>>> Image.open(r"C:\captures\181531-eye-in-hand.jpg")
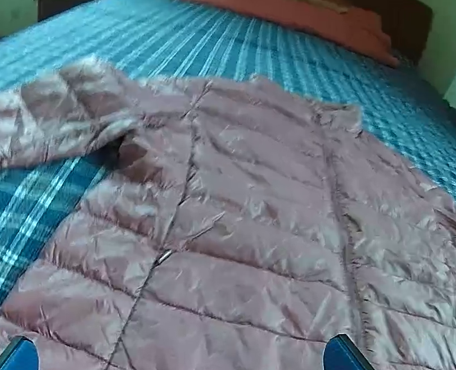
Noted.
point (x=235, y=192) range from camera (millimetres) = 348
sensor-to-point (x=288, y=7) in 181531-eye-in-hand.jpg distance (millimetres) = 1372
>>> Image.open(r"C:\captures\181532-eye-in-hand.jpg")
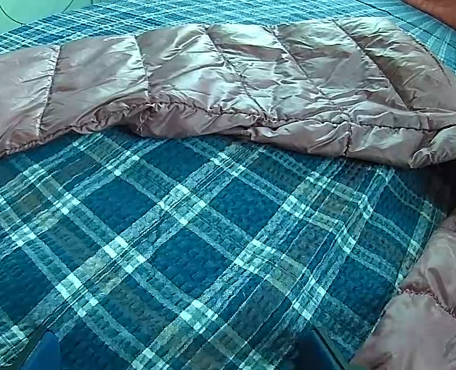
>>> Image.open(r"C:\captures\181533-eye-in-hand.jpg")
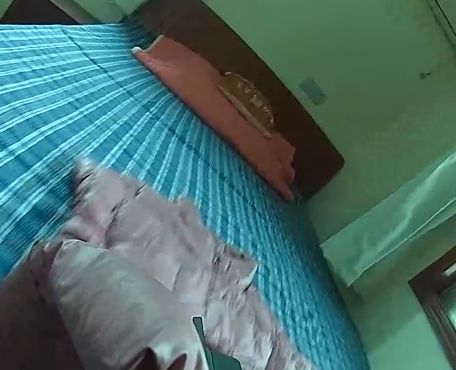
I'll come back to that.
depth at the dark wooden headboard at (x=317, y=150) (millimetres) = 2189
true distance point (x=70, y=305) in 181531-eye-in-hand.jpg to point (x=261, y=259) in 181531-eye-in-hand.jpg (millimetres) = 160
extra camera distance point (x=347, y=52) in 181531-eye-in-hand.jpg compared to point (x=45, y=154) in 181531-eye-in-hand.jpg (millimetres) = 996
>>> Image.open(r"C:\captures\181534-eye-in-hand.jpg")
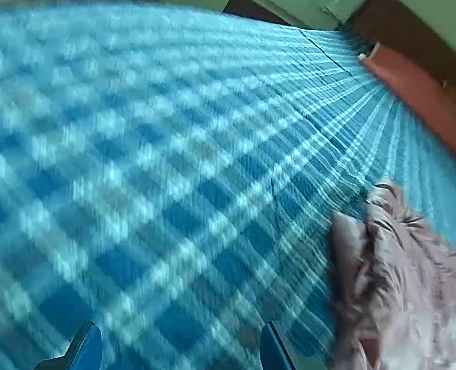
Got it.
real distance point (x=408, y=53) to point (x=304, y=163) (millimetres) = 1789
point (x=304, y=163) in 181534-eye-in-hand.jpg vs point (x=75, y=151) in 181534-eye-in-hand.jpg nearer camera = point (x=75, y=151) in 181534-eye-in-hand.jpg
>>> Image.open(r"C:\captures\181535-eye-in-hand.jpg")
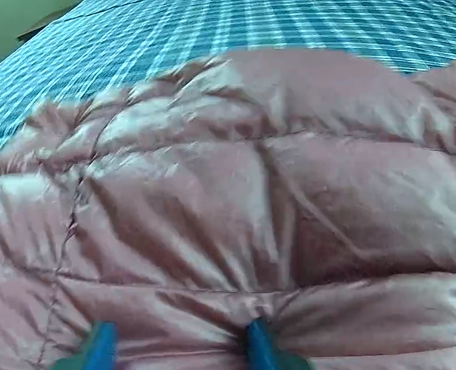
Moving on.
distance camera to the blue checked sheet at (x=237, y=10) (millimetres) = 487
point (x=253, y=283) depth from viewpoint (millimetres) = 113
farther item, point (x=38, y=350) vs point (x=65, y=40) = point (x=65, y=40)
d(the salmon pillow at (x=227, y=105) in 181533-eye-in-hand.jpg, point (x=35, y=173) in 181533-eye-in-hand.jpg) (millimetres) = 1359
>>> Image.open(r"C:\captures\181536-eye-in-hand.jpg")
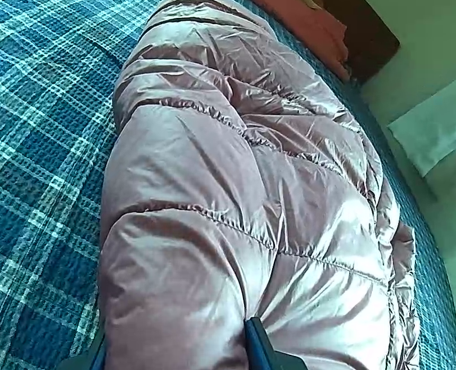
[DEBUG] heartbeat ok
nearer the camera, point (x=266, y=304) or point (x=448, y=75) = point (x=266, y=304)
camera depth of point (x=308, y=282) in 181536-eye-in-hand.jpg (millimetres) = 155
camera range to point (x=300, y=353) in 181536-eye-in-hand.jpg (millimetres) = 131
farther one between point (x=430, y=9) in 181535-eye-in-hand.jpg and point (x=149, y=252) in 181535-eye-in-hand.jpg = point (x=430, y=9) in 181535-eye-in-hand.jpg
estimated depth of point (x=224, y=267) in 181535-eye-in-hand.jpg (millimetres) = 114
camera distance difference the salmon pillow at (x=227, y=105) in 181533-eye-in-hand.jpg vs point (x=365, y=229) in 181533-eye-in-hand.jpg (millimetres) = 451
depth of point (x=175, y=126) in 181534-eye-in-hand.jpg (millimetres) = 262
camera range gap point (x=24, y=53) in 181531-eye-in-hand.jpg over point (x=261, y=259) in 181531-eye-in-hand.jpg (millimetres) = 267
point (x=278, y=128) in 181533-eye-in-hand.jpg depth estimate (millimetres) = 2108
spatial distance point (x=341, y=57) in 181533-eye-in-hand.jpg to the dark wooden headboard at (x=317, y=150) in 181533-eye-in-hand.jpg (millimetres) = 637
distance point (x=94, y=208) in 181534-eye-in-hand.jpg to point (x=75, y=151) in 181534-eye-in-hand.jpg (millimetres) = 44
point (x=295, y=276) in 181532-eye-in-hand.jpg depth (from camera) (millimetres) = 133
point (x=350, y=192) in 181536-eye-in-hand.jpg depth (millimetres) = 217
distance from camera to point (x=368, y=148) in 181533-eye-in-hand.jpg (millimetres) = 2169
